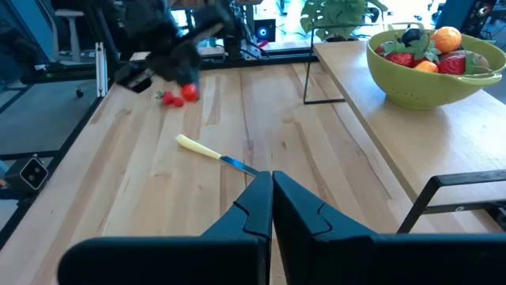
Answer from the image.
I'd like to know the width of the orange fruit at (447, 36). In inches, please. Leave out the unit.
1.2
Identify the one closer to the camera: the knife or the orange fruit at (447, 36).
orange fruit
